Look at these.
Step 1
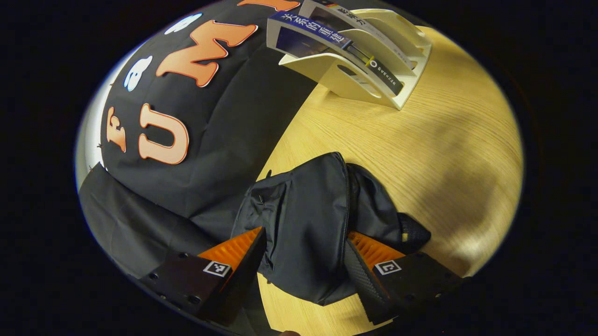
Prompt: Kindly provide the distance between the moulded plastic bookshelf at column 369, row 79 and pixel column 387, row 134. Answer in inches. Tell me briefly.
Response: Roughly 4.0 in.

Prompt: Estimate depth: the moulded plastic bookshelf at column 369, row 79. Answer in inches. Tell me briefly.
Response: About 5.8 in from the camera.

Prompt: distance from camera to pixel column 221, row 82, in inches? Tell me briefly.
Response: The depth is 17.2 in.

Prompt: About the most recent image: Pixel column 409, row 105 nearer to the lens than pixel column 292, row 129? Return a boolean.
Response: True

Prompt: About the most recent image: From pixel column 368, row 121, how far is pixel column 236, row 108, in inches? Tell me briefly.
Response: Just about 20.7 in.

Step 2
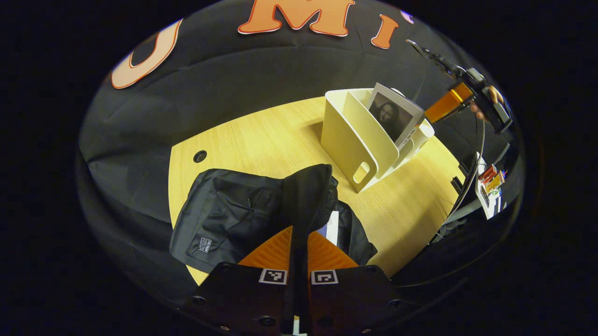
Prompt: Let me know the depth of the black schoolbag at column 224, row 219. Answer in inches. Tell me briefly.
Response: The depth is 12.8 in.

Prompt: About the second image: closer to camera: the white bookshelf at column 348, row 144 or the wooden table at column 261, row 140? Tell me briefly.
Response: Going with the white bookshelf.

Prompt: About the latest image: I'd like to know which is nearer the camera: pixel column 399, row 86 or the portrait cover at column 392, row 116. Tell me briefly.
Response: That would be the portrait cover at column 392, row 116.

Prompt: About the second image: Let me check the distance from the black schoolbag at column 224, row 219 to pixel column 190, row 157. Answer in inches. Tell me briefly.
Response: 13.7 in

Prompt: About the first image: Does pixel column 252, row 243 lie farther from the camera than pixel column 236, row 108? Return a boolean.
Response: False

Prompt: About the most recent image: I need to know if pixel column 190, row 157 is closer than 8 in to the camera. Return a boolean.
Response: False

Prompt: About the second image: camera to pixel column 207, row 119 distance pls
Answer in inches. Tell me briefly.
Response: Estimated at 19.2 in.

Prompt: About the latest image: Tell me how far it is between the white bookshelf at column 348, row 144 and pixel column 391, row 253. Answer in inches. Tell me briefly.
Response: Best guess: 14.6 in.

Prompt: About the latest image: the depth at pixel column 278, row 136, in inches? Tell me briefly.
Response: 20.3 in.

